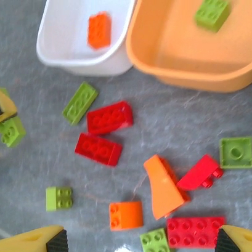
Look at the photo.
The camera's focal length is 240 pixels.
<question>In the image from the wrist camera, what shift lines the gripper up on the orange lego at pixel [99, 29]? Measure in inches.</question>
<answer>left 2.5 inches; up 2.8 inches</answer>
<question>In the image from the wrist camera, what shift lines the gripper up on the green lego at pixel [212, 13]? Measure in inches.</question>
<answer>right 3.4 inches; up 3.5 inches</answer>
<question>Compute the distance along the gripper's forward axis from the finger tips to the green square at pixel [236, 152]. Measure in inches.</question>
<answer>~6.2 inches</answer>
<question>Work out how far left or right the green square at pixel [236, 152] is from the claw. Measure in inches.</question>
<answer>right 4.0 inches</answer>
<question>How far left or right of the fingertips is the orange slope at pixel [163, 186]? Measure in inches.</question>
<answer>right 1.0 inches</answer>
